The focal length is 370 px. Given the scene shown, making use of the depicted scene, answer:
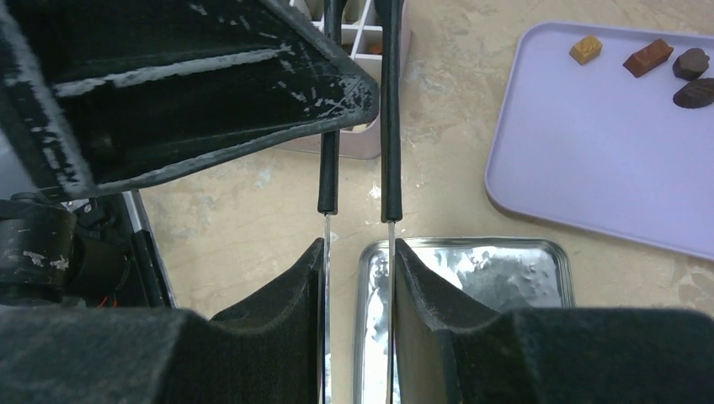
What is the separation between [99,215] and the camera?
1.399ft

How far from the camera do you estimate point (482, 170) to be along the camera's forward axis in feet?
1.206

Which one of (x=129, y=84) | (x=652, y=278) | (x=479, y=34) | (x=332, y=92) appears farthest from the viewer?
(x=479, y=34)

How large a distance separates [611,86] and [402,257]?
37.0 cm

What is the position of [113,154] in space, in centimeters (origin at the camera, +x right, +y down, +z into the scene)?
(-5.7, -1.2, 8.3)

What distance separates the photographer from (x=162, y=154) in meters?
0.089

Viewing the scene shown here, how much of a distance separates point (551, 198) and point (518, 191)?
0.030 meters

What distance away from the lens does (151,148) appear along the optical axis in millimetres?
88

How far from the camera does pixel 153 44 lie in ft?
0.262

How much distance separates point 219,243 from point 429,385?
381 millimetres

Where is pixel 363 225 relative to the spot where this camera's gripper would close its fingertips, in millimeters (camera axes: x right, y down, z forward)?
(1, 2, 226)

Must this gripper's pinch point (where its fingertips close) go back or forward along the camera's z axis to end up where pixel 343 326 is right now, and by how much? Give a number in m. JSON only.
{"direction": "forward", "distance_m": 0.198}

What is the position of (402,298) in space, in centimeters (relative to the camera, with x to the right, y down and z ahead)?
(1.0, 2.4, 9.7)

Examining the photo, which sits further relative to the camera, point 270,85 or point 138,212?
point 138,212

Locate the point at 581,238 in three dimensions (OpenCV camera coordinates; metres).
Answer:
(0.197, 0.028, 0.329)

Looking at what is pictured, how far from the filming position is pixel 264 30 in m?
0.088

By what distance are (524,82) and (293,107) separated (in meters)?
0.357

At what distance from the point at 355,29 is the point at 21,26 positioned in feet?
1.196

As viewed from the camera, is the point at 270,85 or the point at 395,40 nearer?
the point at 270,85

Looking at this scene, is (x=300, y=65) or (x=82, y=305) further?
(x=82, y=305)

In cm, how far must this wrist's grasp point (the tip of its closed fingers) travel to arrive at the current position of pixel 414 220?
22.2

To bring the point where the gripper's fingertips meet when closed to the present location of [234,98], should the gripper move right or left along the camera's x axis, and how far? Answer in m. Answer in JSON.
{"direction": "left", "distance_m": 0.031}

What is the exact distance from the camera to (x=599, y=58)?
1.232ft

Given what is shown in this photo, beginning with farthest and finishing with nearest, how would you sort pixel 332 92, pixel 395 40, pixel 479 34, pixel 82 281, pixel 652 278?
pixel 479 34, pixel 82 281, pixel 652 278, pixel 395 40, pixel 332 92

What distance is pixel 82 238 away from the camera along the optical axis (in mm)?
364

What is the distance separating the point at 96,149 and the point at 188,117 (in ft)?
0.068

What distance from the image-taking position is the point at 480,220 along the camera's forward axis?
1.156ft
